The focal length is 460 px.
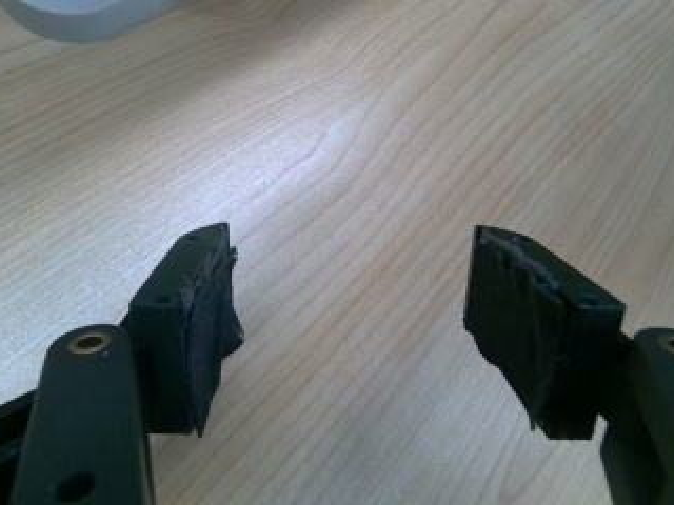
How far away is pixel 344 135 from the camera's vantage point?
17.4 centimetres

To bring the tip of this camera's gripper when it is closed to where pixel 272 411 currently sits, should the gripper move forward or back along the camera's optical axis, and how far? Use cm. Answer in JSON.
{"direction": "forward", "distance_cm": 1.8}

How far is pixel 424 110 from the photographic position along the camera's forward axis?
0.632ft

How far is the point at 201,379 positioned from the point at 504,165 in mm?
164

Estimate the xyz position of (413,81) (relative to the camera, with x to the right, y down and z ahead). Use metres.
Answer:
(0.032, -0.073, 0.196)

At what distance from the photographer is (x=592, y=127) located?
0.228 meters

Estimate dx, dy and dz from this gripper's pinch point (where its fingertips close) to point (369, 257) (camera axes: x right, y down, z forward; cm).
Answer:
(0.9, -0.6, 4.6)

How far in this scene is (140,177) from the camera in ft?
0.460

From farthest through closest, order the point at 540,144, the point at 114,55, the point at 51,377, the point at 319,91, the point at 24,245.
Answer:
the point at 540,144
the point at 319,91
the point at 114,55
the point at 24,245
the point at 51,377

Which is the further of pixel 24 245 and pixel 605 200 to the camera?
pixel 605 200

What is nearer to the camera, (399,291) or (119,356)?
(119,356)

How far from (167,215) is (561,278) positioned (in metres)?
0.110

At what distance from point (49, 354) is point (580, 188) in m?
0.214

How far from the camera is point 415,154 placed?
18.3 centimetres

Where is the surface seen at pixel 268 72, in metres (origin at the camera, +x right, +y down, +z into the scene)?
(-0.026, -0.068, 0.171)

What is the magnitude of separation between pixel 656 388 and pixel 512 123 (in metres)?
0.168

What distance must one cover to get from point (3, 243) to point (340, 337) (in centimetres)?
10.2

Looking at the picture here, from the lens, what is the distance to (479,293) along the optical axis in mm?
101

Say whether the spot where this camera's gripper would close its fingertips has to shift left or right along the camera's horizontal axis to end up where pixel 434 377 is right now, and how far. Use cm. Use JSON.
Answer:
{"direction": "right", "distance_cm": 3.1}

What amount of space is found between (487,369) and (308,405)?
6.6 cm

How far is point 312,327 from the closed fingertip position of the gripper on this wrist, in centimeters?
3.6

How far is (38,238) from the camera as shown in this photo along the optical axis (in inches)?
4.88

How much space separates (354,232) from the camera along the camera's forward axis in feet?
0.530

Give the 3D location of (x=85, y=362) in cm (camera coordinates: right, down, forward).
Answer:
(-3.6, 1.6, 6.2)

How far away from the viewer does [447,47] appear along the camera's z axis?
8.28 inches

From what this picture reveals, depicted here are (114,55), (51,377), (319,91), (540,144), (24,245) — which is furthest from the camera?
(540,144)

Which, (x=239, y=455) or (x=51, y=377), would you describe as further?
(x=239, y=455)
